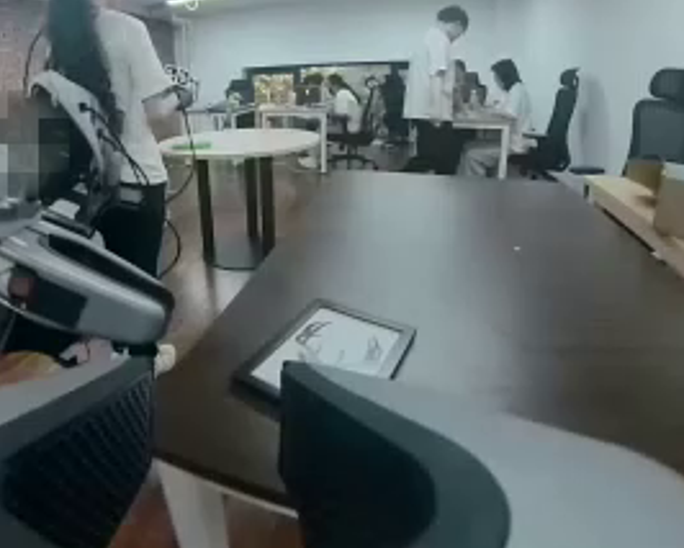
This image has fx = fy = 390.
(1) What's the depth of pixel (186, 217) in this frame? No need to be exact.
Solution: Around 2.8 m.
(2) How much is the distance from pixel (556, 387) to pixel (538, 171)? No need to be exact.
Solution: Around 3.1 m.
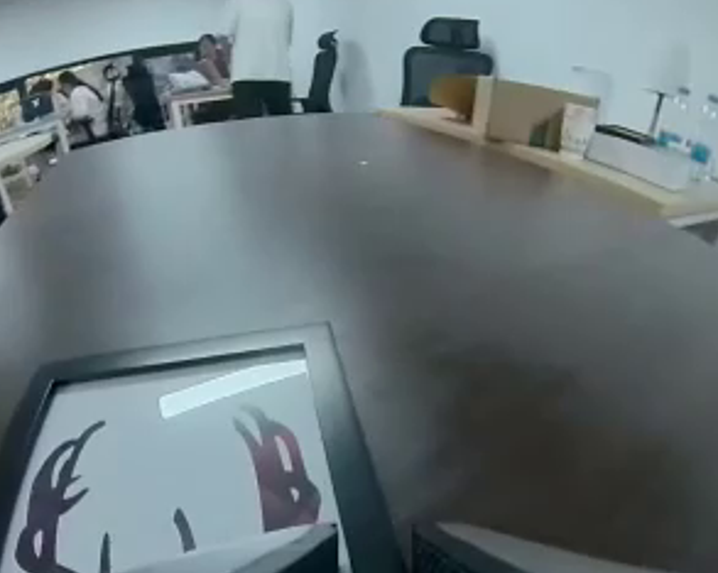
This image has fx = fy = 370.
(3) What's the depth of pixel (638, 324) in this frame? No need to be exact.
Solution: Around 0.2 m.
(4) How much is the distance from pixel (680, 466) to pixel (251, 405)? No need to be exact.
Solution: Around 0.2 m.
